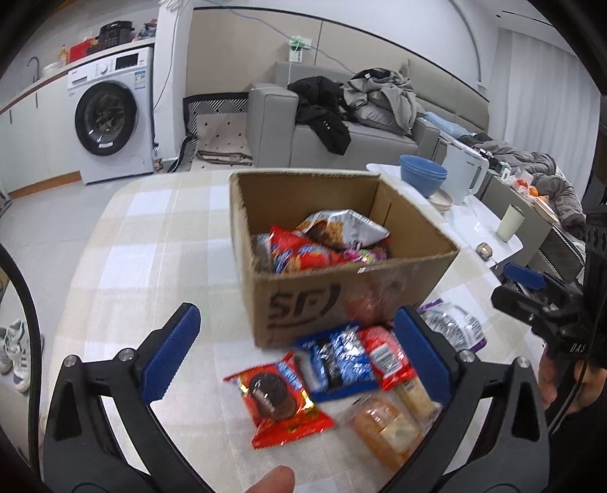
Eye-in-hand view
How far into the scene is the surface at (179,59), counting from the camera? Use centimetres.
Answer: 106.7 centimetres
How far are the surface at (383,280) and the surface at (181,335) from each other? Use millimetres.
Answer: 175 millimetres
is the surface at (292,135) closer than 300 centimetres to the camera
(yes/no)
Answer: yes
